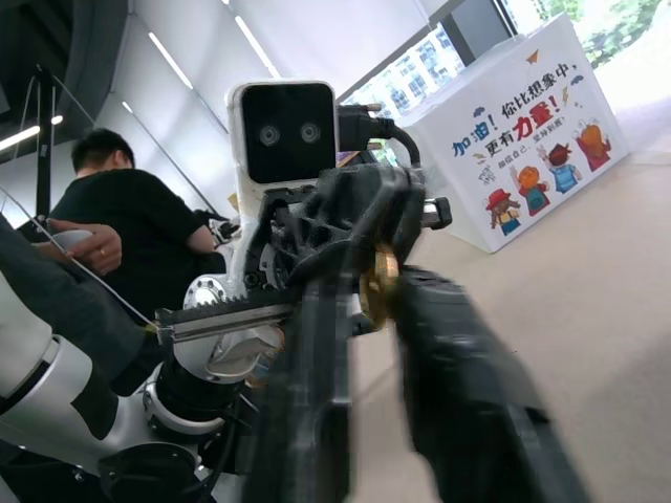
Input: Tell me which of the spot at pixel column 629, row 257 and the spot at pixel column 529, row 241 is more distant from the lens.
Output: The spot at pixel column 529, row 241 is further.
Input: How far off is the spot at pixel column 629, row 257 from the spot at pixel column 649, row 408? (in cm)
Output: It comes to 11.3cm.
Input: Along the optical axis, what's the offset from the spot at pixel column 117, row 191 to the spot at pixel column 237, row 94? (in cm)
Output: Estimated -88.6cm.
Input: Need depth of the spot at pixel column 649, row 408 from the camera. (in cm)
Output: Depth: 17.7cm.
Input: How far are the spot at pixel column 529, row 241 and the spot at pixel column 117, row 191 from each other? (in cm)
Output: Around 100.4cm.
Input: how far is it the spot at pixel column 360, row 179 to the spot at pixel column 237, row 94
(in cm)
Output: ~8.9cm
